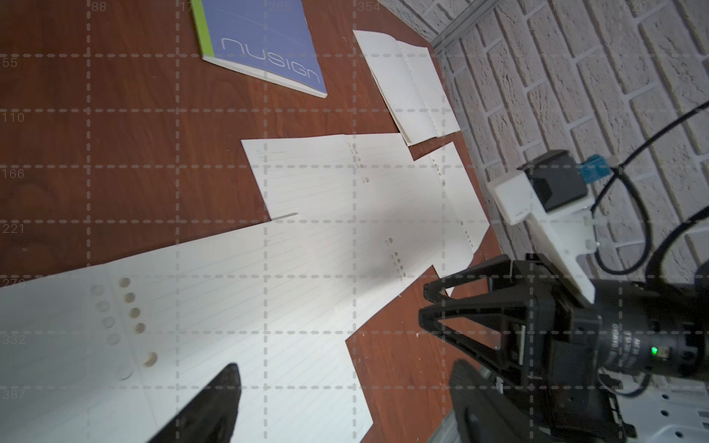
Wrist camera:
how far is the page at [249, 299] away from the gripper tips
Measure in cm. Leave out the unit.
13.2
